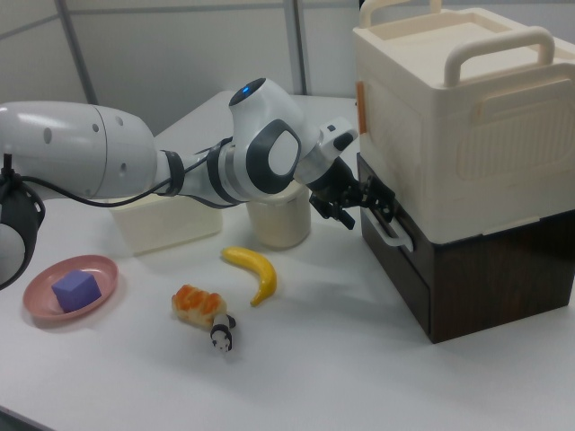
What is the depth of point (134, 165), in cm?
61.9
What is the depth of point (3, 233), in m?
0.50
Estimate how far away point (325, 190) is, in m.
0.90
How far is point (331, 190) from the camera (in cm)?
89.8
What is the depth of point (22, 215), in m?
0.52
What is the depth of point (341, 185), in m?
0.90
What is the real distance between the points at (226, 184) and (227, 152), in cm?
4.7
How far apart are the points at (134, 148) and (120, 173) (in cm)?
3.2
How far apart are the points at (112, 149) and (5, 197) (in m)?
0.12
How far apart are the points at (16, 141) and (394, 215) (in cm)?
61.6
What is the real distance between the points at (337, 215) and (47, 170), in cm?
54.8
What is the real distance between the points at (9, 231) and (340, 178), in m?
0.52
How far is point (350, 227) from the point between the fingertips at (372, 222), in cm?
4.5
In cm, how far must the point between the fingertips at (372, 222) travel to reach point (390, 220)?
5.1
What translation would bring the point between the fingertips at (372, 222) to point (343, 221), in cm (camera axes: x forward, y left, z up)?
1.2, 5.1, 0.2
